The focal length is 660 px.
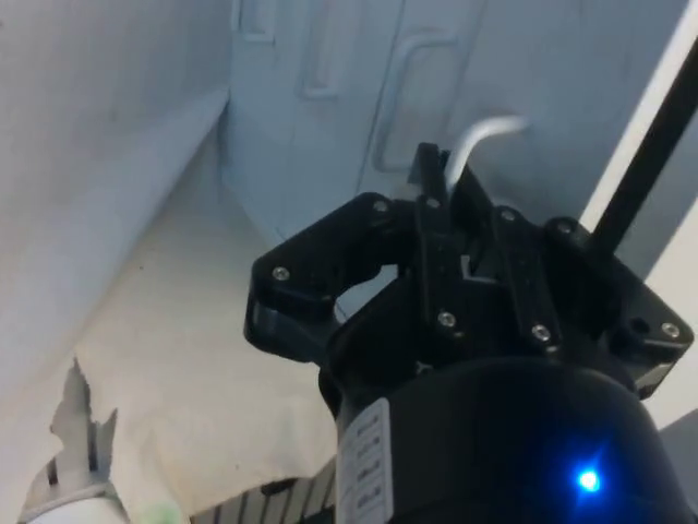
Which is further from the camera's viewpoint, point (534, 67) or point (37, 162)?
point (37, 162)

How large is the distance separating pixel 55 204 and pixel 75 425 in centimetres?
26.0

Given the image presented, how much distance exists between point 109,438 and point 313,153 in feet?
1.328

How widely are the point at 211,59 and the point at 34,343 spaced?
267 millimetres

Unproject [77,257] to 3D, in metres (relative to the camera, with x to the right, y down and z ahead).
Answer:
(-0.207, -0.013, 0.506)

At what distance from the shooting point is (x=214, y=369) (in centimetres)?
70.3

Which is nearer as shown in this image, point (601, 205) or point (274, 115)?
point (601, 205)

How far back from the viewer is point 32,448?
614 millimetres

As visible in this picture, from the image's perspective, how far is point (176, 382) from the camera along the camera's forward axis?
2.237 feet

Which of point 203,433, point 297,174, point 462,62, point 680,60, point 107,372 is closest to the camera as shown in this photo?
point 680,60

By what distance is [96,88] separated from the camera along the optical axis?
444mm

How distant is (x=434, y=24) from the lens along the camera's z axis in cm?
29.4

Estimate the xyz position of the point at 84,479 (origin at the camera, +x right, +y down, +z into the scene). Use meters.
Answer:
(-0.279, 0.215, 0.700)

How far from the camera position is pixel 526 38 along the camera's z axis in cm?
24.7

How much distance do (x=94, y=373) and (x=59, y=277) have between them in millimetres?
125

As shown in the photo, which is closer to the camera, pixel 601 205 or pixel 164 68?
pixel 601 205

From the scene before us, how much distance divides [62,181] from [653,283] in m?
0.394

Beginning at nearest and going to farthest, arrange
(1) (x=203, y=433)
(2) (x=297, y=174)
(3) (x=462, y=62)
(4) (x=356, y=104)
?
(3) (x=462, y=62) → (4) (x=356, y=104) → (2) (x=297, y=174) → (1) (x=203, y=433)

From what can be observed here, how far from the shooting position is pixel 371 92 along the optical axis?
34.7 cm

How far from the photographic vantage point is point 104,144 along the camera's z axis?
46.9cm

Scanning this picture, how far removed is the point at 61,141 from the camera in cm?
45.4

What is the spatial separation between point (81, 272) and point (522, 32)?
1.277 ft

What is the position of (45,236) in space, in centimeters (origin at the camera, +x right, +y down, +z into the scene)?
(-22.3, -2.7, 48.9)
